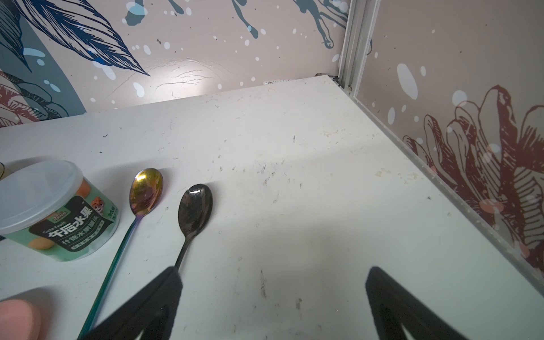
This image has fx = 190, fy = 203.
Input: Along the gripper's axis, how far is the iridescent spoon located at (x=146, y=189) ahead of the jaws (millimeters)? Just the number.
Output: 124
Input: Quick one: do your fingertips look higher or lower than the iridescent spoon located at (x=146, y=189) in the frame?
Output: lower
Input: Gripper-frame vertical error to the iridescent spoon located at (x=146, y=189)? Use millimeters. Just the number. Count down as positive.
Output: 31
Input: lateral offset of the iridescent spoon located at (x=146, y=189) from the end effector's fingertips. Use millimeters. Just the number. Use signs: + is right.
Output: -148
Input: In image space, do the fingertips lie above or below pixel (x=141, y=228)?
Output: below
